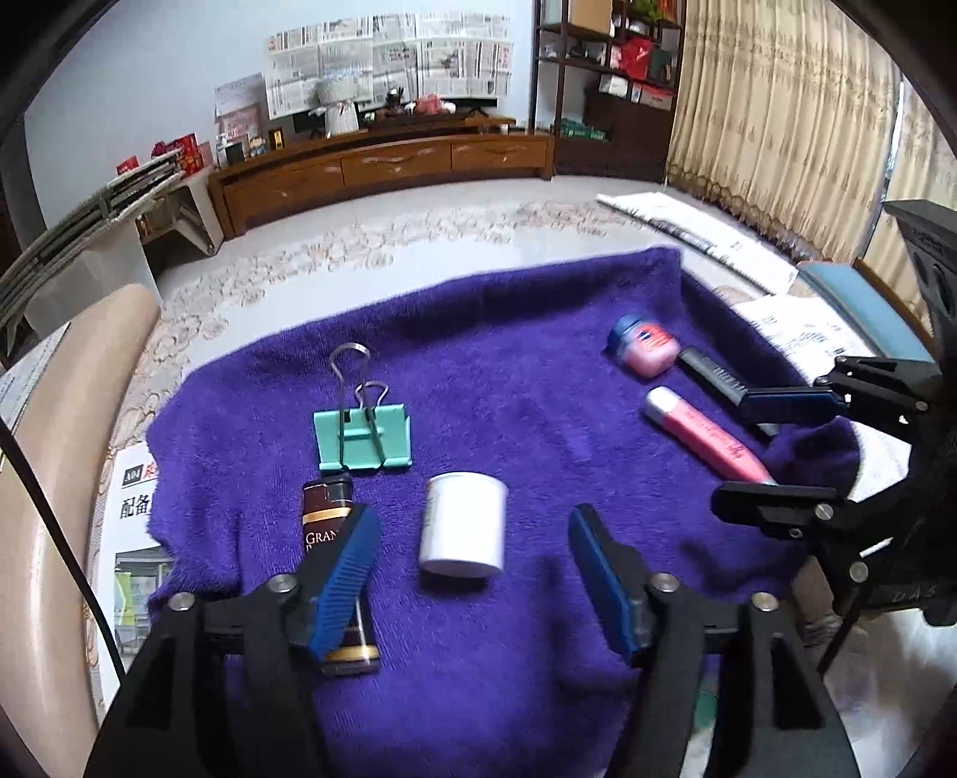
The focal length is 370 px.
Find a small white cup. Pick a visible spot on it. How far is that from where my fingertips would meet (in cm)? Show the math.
Where the fingertips would meet: at (472, 512), depth ≈ 13.1 cm
Small white cup: at (464, 527), depth ≈ 11.6 cm
Ahead = object depth − fingertip depth = 11.6 − 13.1 = -1.5 cm
Right of the fingertips ≈ -0.2 cm
Down from the fingertips ≈ 0.1 cm
Total distance = √(ahead² + right² + down²) = √((-1.5)² + (-0.2)² + 0.1²) = 1.5 cm
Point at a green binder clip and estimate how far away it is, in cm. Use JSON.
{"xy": [363, 434], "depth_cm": 15.4}
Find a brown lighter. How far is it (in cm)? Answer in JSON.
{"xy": [321, 526], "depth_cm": 13.1}
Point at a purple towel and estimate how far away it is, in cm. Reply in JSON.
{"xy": [509, 371], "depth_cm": 19.7}
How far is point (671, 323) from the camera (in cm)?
22.7
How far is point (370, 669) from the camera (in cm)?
10.3
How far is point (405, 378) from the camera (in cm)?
19.3
